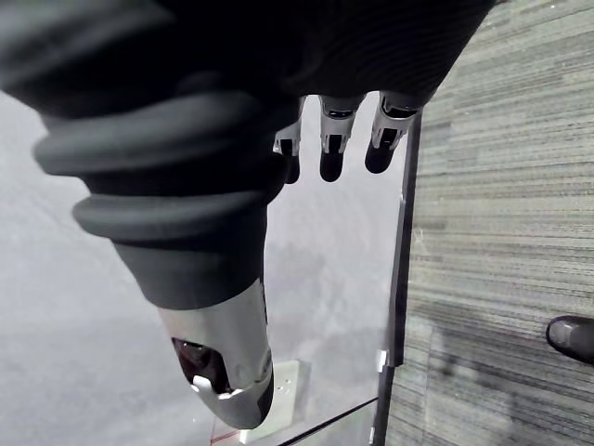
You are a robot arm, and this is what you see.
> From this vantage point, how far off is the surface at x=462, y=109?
I'd estimate 61.0 cm.
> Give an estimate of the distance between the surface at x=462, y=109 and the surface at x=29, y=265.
It's about 74.9 cm.
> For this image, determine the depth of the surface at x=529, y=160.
Its depth is about 51.6 cm.
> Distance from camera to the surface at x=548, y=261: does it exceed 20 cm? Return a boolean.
true
